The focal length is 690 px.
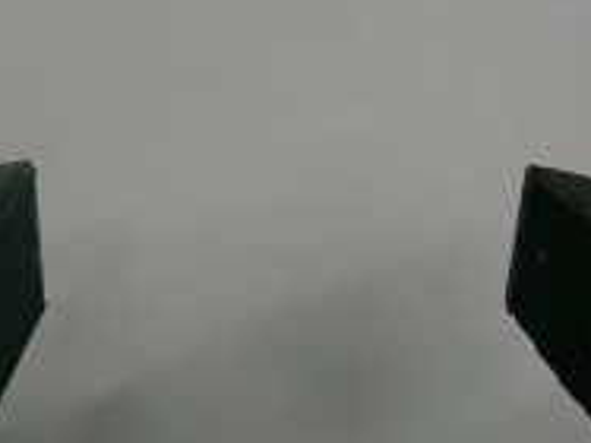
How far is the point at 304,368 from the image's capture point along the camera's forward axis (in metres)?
0.164

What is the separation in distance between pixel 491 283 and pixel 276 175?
0.063 metres

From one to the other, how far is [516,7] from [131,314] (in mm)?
180

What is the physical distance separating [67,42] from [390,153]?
11.1cm

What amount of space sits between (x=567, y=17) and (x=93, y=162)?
178 mm

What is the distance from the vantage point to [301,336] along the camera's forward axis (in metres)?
0.168

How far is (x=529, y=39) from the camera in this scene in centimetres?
24.5

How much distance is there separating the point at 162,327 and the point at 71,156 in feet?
0.196

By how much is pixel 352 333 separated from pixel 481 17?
13.8 centimetres

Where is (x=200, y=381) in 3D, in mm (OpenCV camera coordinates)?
(-22, 36, 158)

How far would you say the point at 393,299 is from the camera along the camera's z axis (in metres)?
0.178

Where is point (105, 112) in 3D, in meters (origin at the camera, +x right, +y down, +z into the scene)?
(-0.058, -0.033, 0.202)

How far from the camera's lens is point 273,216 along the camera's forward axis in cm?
18.8

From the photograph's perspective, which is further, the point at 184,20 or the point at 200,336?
the point at 184,20

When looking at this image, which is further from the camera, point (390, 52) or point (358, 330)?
point (390, 52)

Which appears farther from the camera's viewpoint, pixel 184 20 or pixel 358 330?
pixel 184 20

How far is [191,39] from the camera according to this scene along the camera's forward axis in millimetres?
226

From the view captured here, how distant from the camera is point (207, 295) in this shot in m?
0.171

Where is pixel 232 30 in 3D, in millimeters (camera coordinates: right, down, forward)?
(-22, -66, 232)

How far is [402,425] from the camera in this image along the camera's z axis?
16.0 cm

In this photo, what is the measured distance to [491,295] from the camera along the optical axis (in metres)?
0.182
